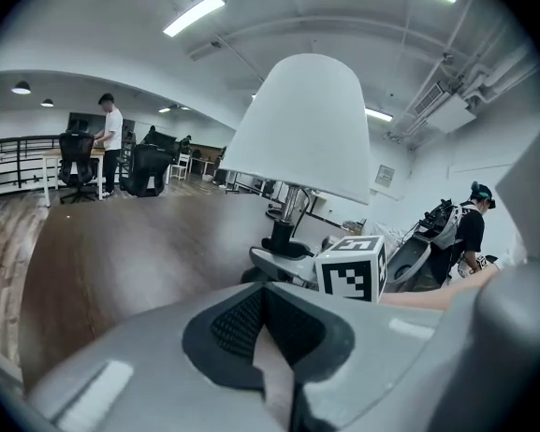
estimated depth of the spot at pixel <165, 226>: 0.33 m
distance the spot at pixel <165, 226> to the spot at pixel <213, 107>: 4.47 m
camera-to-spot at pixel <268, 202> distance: 1.01 m
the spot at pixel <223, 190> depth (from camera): 4.10 m
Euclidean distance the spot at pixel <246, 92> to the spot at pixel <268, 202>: 4.34 m
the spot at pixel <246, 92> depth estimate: 3.34 m
